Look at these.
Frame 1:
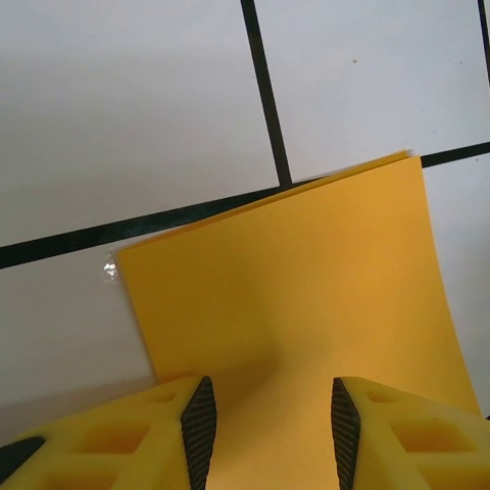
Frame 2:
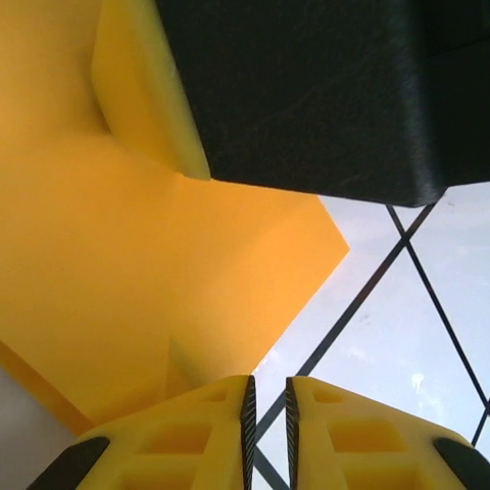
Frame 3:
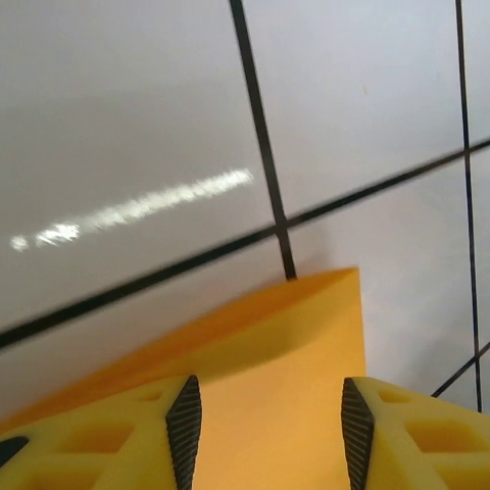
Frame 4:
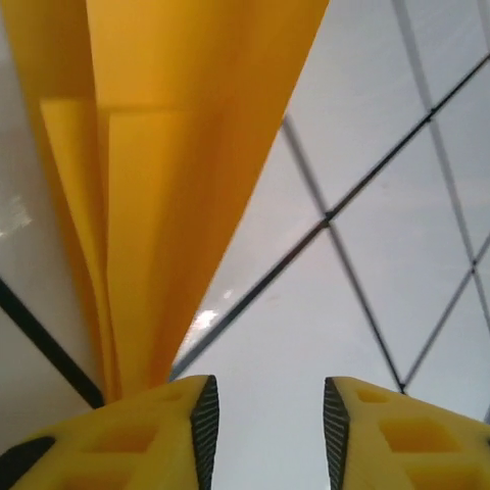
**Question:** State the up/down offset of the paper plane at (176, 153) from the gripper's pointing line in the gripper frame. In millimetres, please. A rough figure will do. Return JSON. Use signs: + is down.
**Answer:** {"down_mm": -46}

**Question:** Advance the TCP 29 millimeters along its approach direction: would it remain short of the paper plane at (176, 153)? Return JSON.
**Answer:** {"estimate": true}

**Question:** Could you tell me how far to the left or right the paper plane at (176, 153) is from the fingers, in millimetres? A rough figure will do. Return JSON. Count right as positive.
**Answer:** {"right_mm": -27}

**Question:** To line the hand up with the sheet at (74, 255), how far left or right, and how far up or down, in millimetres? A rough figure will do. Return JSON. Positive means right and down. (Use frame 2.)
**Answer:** {"right_mm": -44, "down_mm": -32}

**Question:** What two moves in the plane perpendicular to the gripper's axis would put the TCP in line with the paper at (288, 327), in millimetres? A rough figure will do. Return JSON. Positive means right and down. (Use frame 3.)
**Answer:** {"right_mm": 5, "down_mm": -2}

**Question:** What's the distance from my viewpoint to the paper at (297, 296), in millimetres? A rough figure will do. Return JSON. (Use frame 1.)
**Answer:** {"estimate_mm": 107}

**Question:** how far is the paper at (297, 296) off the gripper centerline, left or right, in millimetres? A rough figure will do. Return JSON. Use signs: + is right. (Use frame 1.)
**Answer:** {"right_mm": 7}

